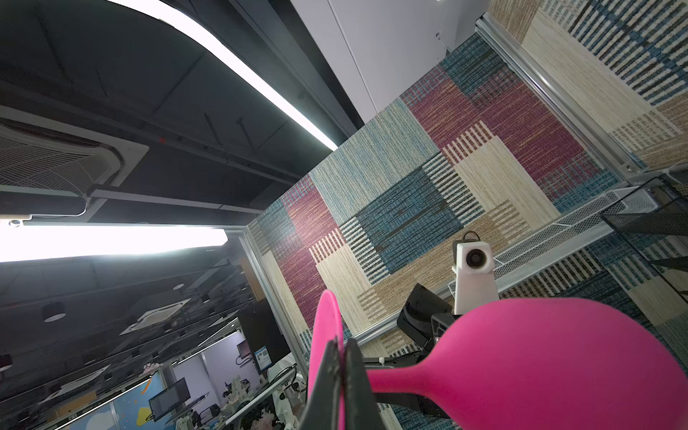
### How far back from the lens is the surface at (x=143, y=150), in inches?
That's 70.5 inches.

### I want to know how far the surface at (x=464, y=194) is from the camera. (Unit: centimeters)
The camera is 71.1 centimeters from the surface at (x=464, y=194).

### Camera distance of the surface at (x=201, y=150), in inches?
Estimated at 90.2 inches.

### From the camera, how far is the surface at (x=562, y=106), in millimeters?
Its depth is about 629 millimeters.

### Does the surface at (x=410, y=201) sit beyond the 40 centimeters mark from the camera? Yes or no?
yes

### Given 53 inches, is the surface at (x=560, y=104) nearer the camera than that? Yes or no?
yes

